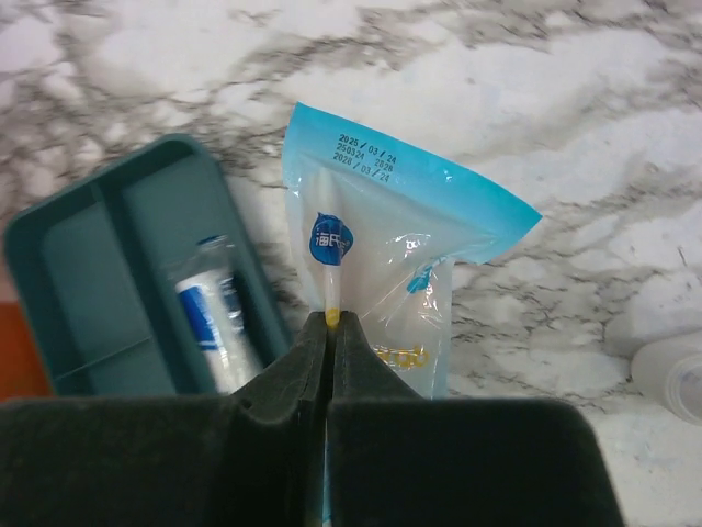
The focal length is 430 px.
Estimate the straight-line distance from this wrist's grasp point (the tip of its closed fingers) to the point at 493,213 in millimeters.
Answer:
67

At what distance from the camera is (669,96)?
241mm

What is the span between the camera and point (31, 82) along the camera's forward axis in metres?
0.305

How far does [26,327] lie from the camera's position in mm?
287

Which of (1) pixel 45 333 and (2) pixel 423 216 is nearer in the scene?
(2) pixel 423 216

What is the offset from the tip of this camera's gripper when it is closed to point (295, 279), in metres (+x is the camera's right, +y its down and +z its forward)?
(-0.031, -0.011, 0.126)

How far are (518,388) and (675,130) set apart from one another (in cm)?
17.2

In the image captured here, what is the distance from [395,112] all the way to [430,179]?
0.136m

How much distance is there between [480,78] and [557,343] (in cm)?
16.3

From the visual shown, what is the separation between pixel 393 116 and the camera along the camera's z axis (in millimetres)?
265

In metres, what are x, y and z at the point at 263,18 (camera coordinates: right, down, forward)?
(-0.059, -0.161, 0.278)

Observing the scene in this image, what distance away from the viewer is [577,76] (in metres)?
0.249

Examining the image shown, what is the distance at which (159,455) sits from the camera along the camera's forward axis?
0.031m

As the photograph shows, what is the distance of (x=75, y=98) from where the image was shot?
11.79 inches

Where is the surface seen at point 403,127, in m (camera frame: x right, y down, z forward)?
(0.030, -0.085, 0.264)

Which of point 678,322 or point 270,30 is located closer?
point 678,322

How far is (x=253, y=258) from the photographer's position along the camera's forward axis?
0.260 meters

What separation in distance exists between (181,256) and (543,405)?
0.283 metres

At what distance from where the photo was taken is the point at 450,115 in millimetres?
260

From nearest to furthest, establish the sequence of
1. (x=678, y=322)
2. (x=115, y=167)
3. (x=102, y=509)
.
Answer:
(x=102, y=509) → (x=678, y=322) → (x=115, y=167)

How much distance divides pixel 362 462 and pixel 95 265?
319 mm

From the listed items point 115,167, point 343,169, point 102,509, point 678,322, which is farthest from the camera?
point 115,167

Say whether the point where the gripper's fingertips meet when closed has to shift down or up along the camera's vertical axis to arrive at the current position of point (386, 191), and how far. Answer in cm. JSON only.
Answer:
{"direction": "up", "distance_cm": 4.4}

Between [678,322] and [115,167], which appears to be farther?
[115,167]

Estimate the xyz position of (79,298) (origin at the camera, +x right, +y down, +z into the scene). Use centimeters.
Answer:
(-19.1, 2.2, 29.7)

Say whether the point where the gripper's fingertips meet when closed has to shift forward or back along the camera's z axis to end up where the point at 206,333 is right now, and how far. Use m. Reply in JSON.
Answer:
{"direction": "forward", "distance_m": 0.101}

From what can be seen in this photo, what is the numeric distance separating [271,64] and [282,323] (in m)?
0.167
